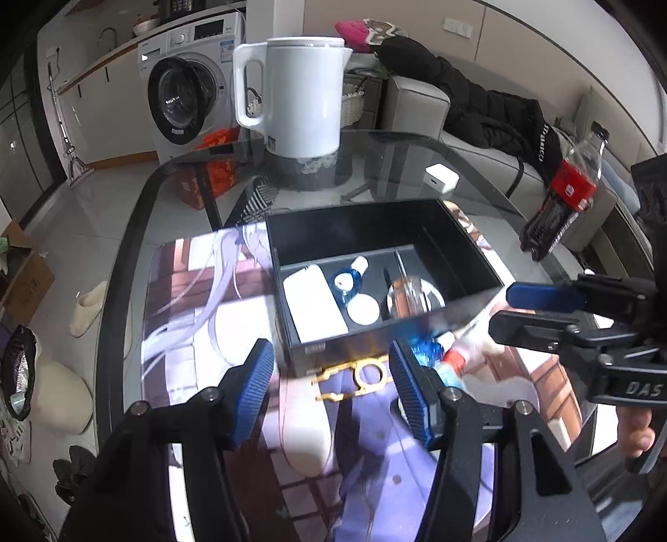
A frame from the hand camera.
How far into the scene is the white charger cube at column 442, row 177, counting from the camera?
38.1 centimeters
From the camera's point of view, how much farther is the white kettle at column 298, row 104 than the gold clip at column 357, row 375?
14.7 centimeters
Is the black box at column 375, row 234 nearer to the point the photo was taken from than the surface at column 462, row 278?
No
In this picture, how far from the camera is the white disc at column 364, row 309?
23.5 centimeters
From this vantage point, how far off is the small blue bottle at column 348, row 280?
23.5 centimeters
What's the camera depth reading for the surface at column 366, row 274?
26.3 centimeters
